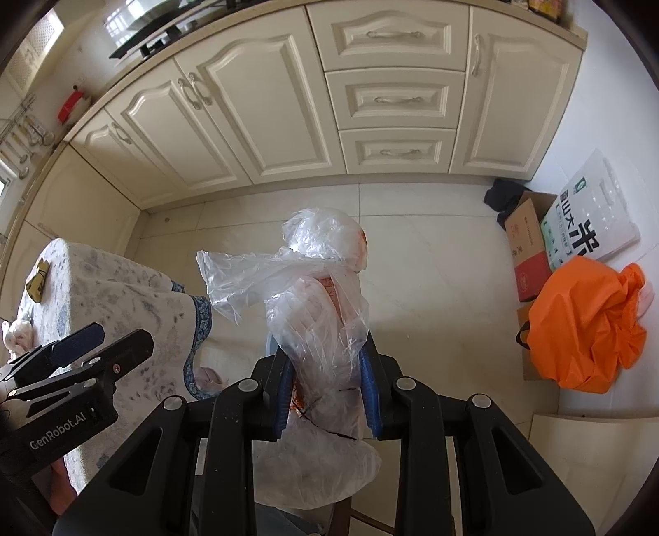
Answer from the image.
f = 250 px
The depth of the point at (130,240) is 1139 mm.
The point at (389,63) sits 484 mm from the camera.
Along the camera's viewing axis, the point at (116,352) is 97 mm out.
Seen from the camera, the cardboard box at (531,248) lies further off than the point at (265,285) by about 509 mm.
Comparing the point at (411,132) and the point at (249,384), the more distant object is the point at (411,132).
